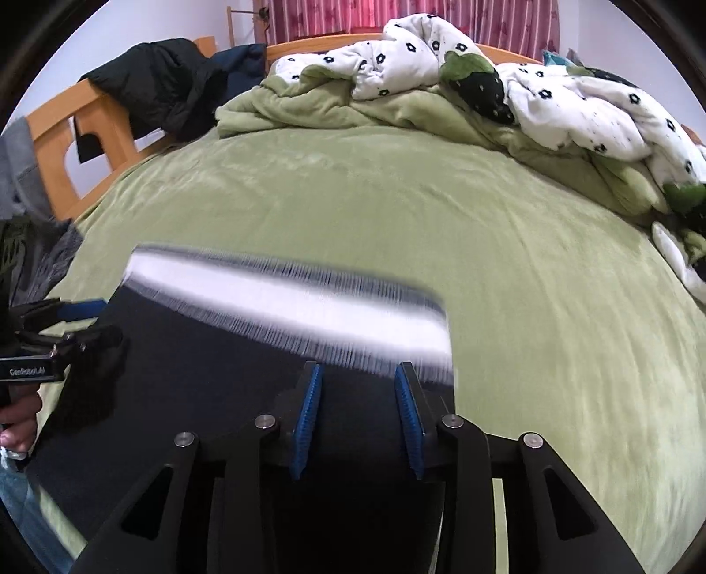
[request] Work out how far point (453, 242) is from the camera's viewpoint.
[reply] Roughly 0.267m.
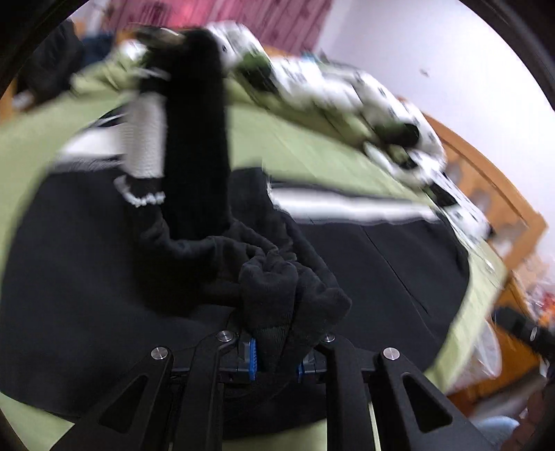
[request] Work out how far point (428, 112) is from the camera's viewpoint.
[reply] Roughly 0.968m.
